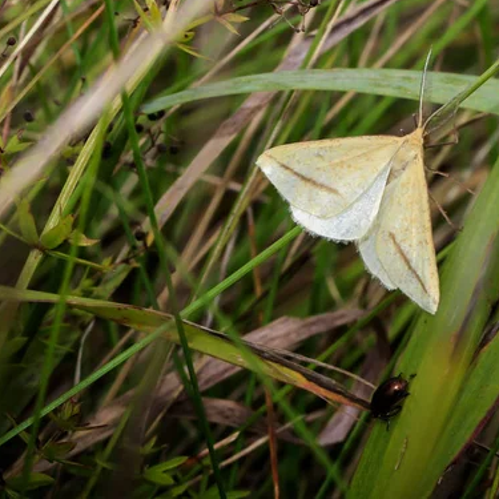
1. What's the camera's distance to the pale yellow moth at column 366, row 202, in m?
The depth is 0.082 m.
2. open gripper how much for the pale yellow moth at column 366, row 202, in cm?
Maybe 1.5 cm.
